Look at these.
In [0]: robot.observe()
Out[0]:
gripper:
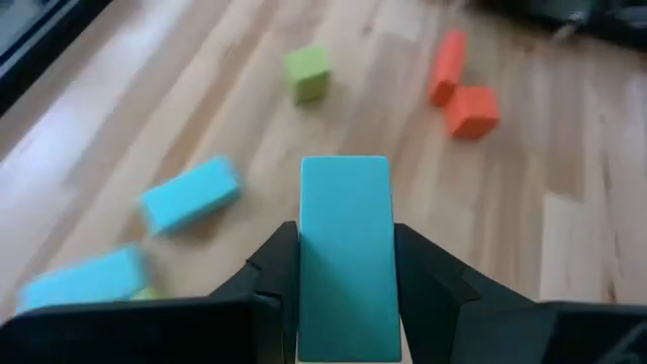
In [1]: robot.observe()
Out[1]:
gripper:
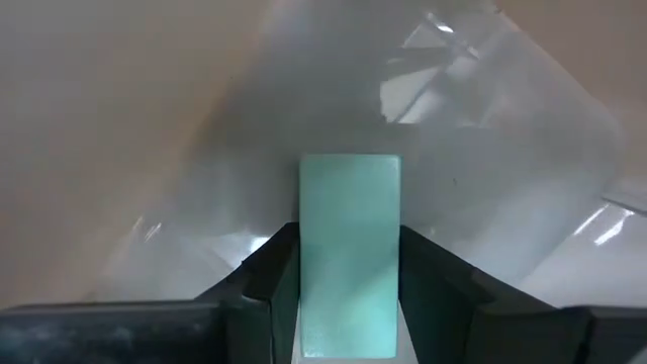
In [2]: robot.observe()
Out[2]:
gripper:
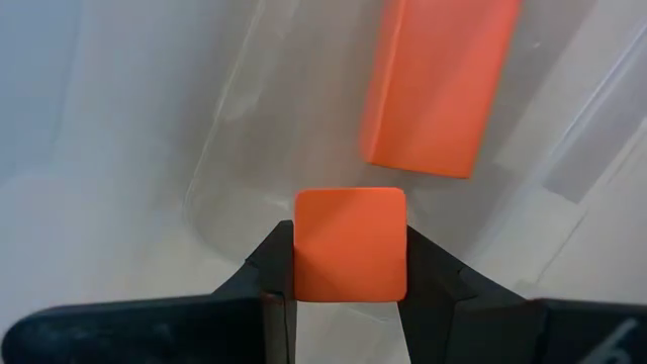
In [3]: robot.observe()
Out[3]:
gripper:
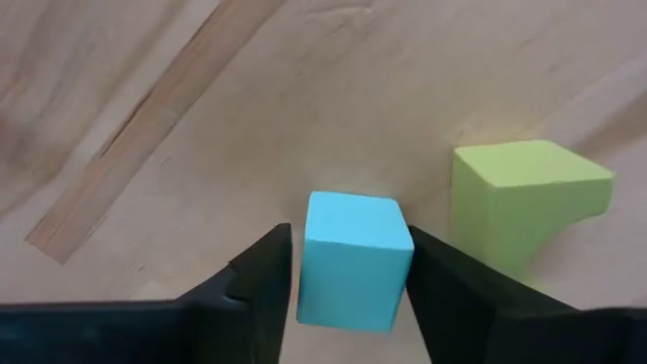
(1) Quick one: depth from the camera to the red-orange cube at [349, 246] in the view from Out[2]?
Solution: The camera depth at the red-orange cube at [349, 246] in the view from Out[2] is 3.4 inches.
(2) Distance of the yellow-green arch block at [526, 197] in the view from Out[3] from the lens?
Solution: In camera coordinates, the yellow-green arch block at [526, 197] in the view from Out[3] has a depth of 3.1 inches.
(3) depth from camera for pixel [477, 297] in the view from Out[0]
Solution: The camera's distance to pixel [477, 297] in the view from Out[0] comes out to 2.4 inches.
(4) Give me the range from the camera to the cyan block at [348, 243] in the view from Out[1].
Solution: The camera sees the cyan block at [348, 243] in the view from Out[1] at a depth of 3.7 inches.
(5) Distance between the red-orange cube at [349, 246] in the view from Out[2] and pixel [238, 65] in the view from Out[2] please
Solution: Measured in 3D, the distance from the red-orange cube at [349, 246] in the view from Out[2] to pixel [238, 65] in the view from Out[2] is 3.0 inches.
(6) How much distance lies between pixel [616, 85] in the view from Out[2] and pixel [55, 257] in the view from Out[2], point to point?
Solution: The estimated distance from pixel [55, 257] in the view from Out[2] to pixel [616, 85] in the view from Out[2] is 9.3 inches.
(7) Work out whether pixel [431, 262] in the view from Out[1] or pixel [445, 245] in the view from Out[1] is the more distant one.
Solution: Depth comparison of pixel [431, 262] in the view from Out[1] and pixel [445, 245] in the view from Out[1]: the farther is pixel [445, 245] in the view from Out[1].
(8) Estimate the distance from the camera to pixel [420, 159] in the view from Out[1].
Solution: The distance between the lens and pixel [420, 159] in the view from Out[1] is 4.2 inches.
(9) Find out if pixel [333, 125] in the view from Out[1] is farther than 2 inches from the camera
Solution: yes
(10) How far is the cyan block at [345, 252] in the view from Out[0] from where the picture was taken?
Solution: The cyan block at [345, 252] in the view from Out[0] is at a depth of 3.7 inches.
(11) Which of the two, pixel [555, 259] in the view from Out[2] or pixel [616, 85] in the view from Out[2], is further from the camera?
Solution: Comparing pixel [555, 259] in the view from Out[2] with pixel [616, 85] in the view from Out[2], the object at greater depth is pixel [555, 259] in the view from Out[2].
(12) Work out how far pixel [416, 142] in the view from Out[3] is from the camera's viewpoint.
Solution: Pixel [416, 142] in the view from Out[3] sits 4.2 inches from the camera.
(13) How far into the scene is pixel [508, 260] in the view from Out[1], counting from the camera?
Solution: The picture puts pixel [508, 260] in the view from Out[1] at a depth of 4.6 inches.
